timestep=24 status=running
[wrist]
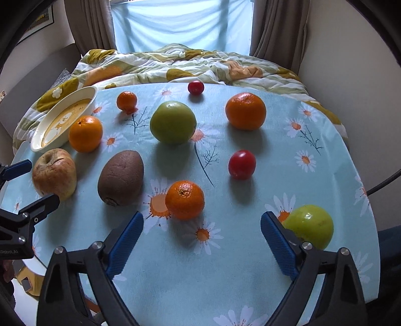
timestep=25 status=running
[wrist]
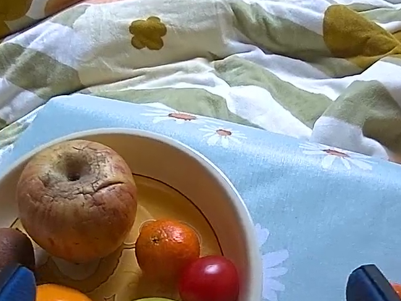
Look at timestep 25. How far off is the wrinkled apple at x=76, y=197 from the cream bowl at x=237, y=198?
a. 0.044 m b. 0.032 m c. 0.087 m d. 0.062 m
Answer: c.
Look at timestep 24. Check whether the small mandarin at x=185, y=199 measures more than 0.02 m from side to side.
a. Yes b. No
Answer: a.
